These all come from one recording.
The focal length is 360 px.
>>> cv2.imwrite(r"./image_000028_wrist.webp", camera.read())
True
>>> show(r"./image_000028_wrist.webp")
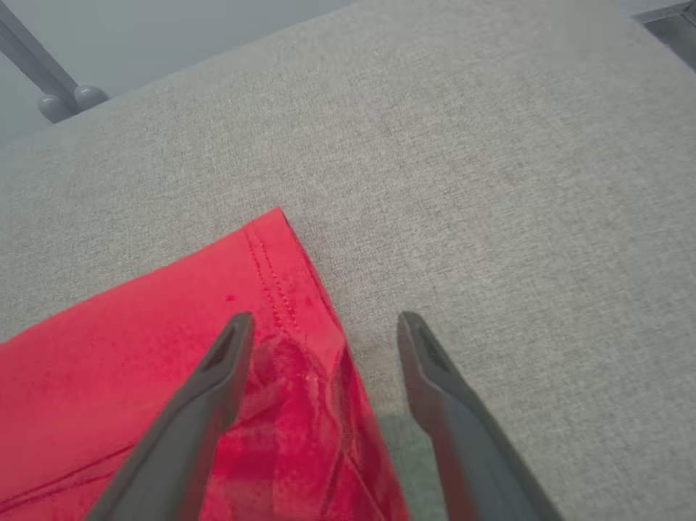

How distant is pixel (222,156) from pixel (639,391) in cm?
20.0cm or so.

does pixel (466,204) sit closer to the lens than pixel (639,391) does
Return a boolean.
False

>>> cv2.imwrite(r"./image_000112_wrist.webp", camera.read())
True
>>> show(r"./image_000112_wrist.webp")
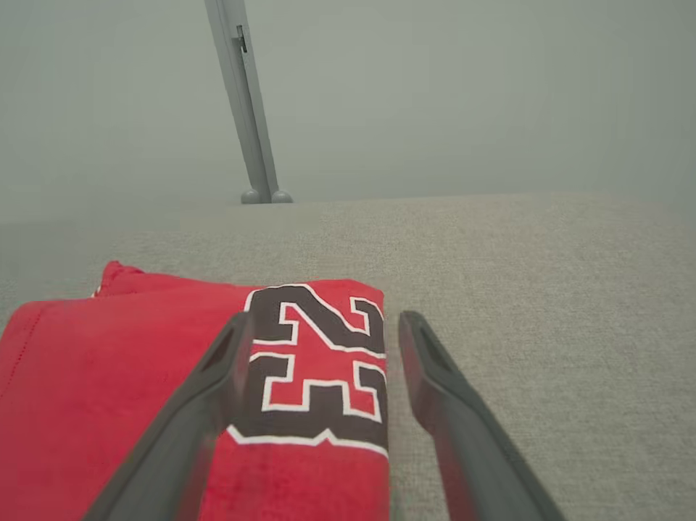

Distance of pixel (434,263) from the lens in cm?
Maybe 27.2cm.

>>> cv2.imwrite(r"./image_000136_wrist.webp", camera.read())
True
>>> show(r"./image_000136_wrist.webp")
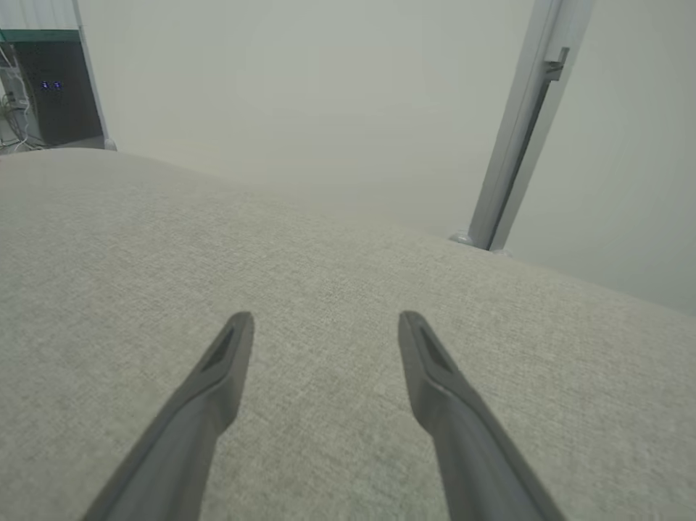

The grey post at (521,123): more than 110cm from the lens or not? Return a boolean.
False

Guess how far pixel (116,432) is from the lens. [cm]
It's 10.4cm away.

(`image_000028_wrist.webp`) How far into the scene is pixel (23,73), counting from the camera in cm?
Around 46.3cm.

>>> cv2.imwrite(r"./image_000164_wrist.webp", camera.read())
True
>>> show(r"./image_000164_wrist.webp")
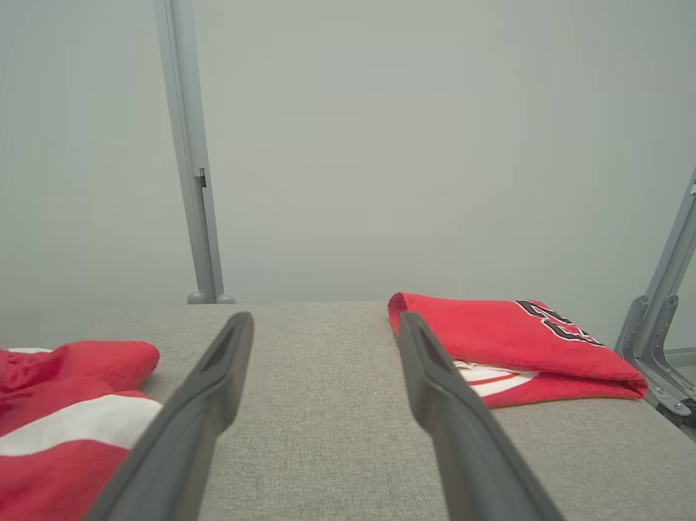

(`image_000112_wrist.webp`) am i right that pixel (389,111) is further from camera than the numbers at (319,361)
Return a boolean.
True

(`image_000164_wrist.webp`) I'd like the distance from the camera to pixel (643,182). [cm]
It's about 77.1cm away.

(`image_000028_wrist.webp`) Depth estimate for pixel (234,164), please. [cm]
I'd say 18.3cm.

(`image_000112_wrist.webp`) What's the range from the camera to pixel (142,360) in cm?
The depth is 15.4cm.

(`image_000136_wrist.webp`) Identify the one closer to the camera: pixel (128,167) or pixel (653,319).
Pixel (653,319).

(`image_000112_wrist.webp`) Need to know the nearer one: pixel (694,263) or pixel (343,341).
Pretty sure it's pixel (343,341).

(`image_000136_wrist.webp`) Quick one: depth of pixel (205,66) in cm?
71.7cm from the camera.

